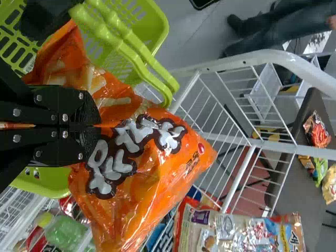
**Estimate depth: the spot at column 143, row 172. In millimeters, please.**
137 millimeters

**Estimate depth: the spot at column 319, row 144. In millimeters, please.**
1152 millimeters

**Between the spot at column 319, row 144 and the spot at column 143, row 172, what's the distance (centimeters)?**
133.2 centimeters

